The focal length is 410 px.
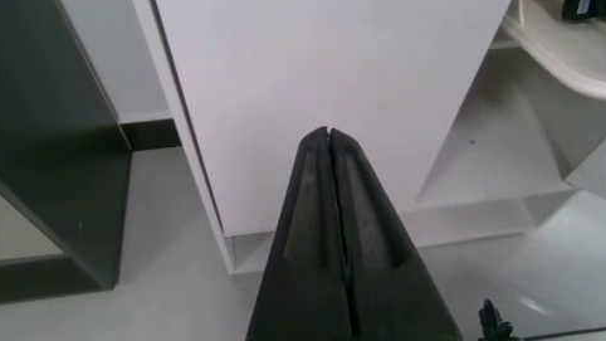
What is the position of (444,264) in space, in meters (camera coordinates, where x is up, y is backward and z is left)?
(-0.110, -0.484, -0.165)

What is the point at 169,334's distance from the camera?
0.429 meters

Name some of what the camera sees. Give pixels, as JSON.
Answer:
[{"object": "slippers", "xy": [583, 44]}]

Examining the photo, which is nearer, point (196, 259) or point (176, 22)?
point (176, 22)

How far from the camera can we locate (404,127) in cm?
29.0

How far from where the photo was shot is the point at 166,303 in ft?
1.466

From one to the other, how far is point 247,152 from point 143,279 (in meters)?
0.263

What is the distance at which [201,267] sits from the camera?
0.472 meters

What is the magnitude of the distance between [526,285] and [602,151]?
0.179 meters

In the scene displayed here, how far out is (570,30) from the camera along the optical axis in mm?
341

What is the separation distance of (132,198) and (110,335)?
6.60 inches

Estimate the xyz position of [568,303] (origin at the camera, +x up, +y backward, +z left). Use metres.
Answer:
(-0.149, -0.463, -0.297)

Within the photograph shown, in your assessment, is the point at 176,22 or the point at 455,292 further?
the point at 455,292

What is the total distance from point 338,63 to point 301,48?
0.026 meters

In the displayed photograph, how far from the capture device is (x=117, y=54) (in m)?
0.429

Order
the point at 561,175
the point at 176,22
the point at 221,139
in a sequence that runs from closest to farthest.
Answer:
the point at 176,22 < the point at 221,139 < the point at 561,175

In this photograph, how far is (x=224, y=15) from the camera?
0.637 ft

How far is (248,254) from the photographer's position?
464 mm
